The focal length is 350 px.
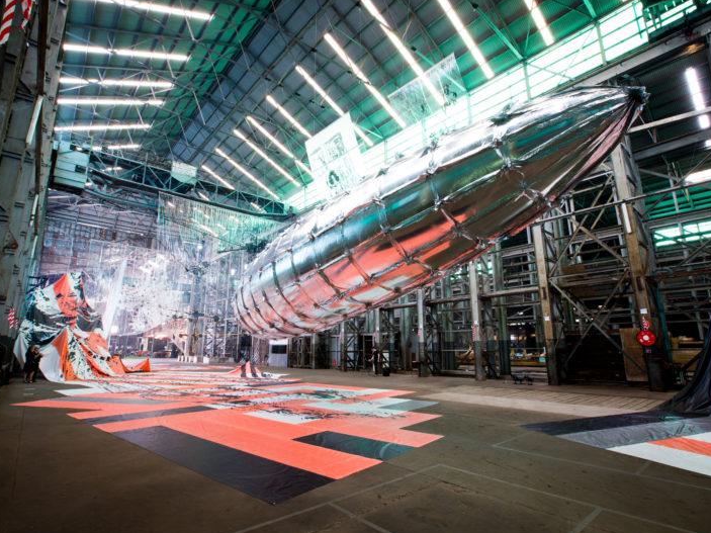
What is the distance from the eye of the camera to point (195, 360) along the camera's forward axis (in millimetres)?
28254

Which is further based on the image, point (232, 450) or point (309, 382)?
point (309, 382)

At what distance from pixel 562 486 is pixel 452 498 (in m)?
0.99

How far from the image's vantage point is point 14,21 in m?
6.46

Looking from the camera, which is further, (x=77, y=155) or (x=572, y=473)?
(x=77, y=155)

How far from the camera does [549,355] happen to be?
41.5 ft

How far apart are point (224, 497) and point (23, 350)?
16370 millimetres

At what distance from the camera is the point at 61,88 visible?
18.7 meters

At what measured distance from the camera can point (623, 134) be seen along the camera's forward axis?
106 inches

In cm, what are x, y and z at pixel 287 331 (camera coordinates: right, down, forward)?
(-100, 95, 506)

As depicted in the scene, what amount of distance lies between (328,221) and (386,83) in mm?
18053

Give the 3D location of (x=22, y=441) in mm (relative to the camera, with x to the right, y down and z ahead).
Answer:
(-3862, 2028, 3942)

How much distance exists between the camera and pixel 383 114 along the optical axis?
67.3 ft

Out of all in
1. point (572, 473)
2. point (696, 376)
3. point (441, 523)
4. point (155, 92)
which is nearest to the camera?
point (441, 523)

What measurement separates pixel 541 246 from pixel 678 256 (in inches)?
557

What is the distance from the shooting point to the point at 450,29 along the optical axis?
16060 millimetres

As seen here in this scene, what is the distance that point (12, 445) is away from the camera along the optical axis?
3.75m

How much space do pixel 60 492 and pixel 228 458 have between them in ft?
4.32

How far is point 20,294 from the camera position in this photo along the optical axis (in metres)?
13.5

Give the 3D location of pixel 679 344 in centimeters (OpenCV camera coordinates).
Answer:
(1762, 425, 1927)

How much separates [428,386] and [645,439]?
289 inches

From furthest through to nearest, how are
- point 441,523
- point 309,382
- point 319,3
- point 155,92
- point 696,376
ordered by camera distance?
1. point 155,92
2. point 319,3
3. point 309,382
4. point 696,376
5. point 441,523

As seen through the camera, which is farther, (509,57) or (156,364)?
(156,364)
